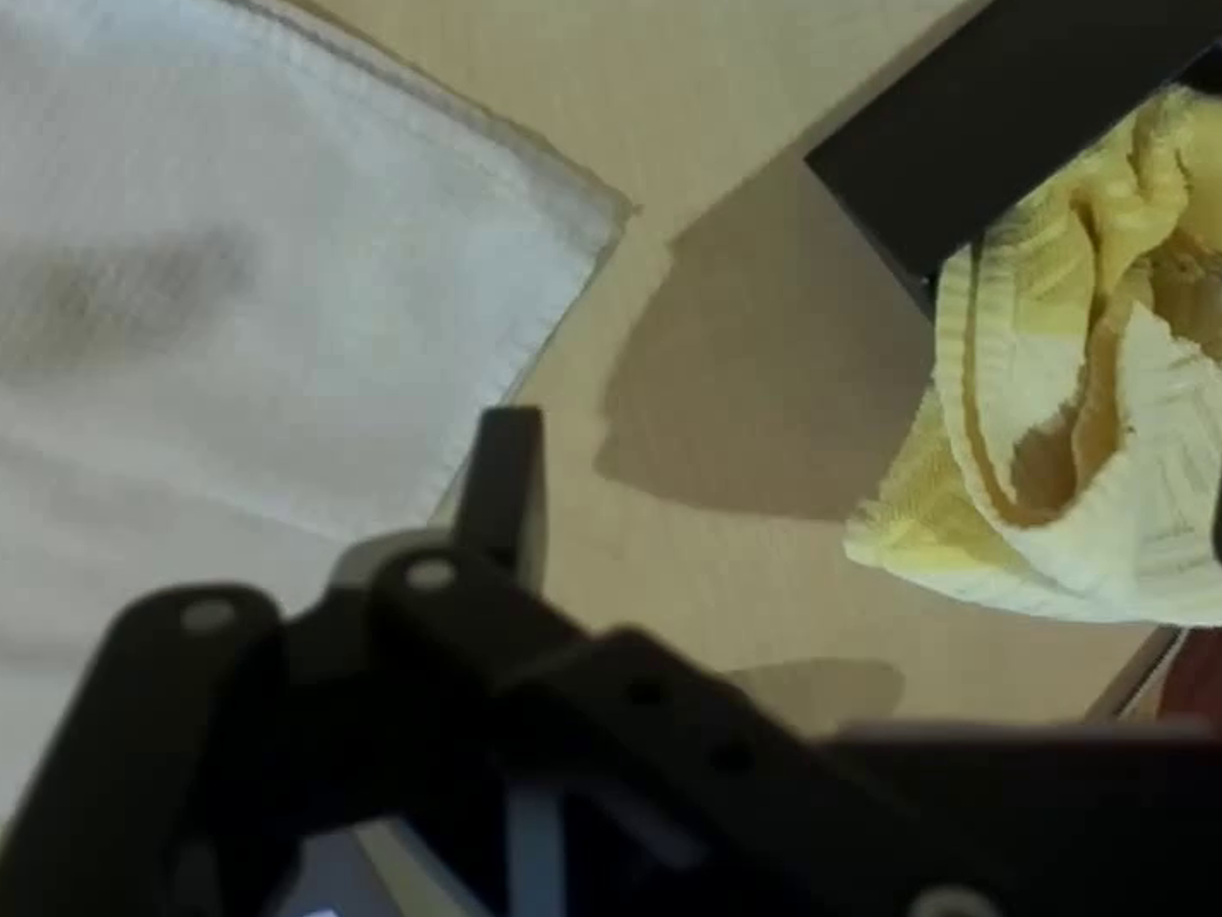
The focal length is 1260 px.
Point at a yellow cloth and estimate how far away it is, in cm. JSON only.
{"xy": [1193, 449], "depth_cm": 36.5}
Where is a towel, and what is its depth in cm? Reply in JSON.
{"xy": [117, 381], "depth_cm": 44.2}
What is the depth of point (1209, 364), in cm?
37.7
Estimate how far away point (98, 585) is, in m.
0.478
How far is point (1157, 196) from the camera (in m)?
0.370
